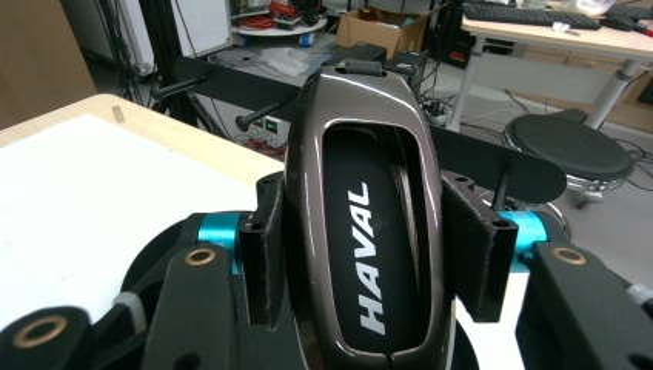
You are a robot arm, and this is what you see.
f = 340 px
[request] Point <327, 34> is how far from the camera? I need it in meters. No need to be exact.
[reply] 3.0 m
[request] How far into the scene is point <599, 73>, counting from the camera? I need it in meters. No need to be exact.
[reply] 1.4 m
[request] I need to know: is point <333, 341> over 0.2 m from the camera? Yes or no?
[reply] no
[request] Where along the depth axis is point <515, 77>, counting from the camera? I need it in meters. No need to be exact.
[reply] 1.6 m
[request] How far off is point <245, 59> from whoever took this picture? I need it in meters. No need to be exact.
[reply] 2.4 m
